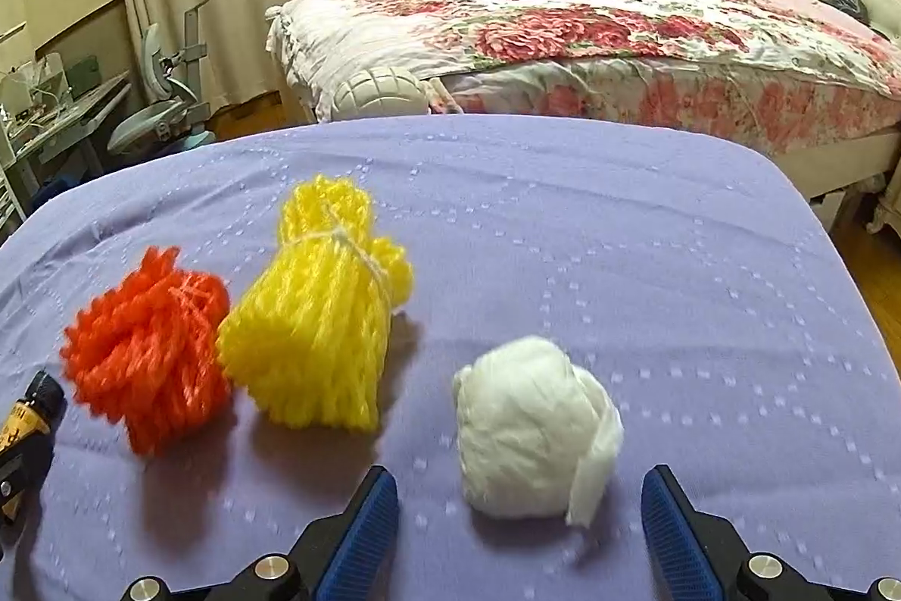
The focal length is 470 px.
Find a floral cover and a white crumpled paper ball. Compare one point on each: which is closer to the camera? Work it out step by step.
Floral cover: pixel (596, 36), depth ≈ 47.8 cm
White crumpled paper ball: pixel (531, 438), depth ≈ 10.1 cm
Depths: 10.1 < 47.8
Answer: white crumpled paper ball
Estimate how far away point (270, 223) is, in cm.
20.7
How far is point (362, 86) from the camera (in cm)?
32.9
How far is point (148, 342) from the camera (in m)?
0.10
